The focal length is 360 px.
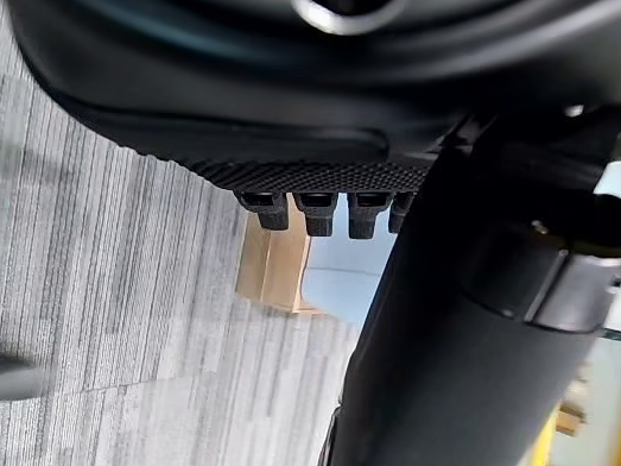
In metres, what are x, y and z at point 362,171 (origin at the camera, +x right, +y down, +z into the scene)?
(0.013, -0.014, 0.086)

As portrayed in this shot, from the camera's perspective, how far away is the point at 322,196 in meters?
0.131

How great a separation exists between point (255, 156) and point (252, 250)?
76.0 cm

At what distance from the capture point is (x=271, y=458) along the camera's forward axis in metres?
1.088

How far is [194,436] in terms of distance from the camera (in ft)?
2.834

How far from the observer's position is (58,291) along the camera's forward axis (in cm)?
63.2

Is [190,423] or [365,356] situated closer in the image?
[365,356]

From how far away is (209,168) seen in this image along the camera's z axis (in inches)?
3.56

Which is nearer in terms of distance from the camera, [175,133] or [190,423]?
[175,133]

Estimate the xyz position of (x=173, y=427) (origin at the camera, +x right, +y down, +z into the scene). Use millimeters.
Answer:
(-310, 445, 821)

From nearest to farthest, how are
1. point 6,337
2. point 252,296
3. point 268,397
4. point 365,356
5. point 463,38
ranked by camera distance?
point 463,38 < point 365,356 < point 6,337 < point 252,296 < point 268,397

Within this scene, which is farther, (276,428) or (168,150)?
(276,428)

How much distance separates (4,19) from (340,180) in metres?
0.683

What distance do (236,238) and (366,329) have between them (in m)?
0.847

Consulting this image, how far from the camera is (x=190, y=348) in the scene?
83.1 centimetres

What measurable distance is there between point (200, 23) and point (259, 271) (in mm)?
764

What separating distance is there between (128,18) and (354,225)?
12.7cm

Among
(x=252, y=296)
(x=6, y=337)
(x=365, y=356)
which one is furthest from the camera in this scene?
(x=252, y=296)

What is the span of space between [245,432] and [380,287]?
1.097 m

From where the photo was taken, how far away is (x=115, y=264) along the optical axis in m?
0.692

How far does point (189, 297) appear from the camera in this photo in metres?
0.813

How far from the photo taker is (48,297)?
2.037ft

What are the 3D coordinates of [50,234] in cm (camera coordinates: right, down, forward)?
(-41.0, 0.5, 61.4)
